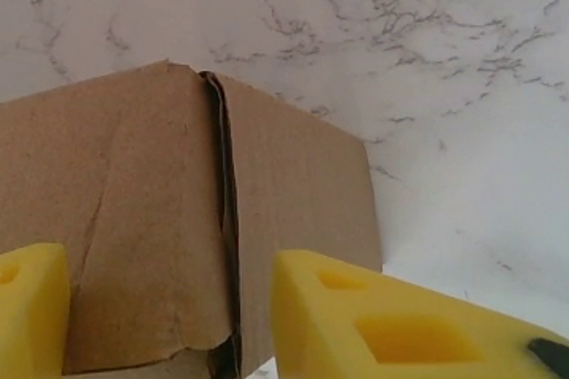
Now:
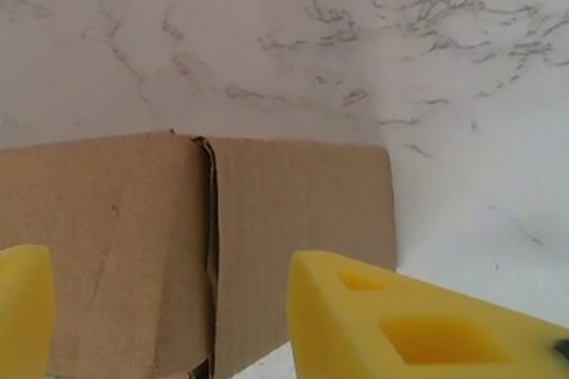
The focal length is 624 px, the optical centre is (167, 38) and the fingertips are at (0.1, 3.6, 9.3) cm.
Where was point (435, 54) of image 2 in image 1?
[401, 69]
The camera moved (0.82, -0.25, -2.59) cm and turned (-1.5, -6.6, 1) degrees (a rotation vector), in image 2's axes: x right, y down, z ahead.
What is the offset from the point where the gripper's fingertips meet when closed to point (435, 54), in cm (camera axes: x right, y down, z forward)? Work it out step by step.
Match in image 1: (401, 69)
Lens distortion: small
With the camera's turn undone = (401, 69) rotated by (1.5, 6.6, -1) degrees = (487, 49)
Disparity in x = 487 - 435 = 52 px
Pixels from centre = 487 - 167 = 320 px
Depth = (focal length * move right - pixels from centre * move ahead) / disparity = (624 * 0.82 - 320 * (-2.59)) / 52 = (511.68 - (-828.8)) / 52 = 1340.48 / 52 = 25.8 cm
Right of the camera = (x - centre x) * depth / focal length = (435 - 167) * 25.8 / 624 = 11.1 cm
Down from the camera = (y - centre y) * depth / focal length = (54 - 38) * 25.8 / 624 = 0.7 cm
From the fingertips = (right, down, depth) - fingertips = (11.1, 0.7, 25.8) - (0.1, 3.6, 9.3) = (11.0, -2.9, 16.5) cm
Between the fingers? no
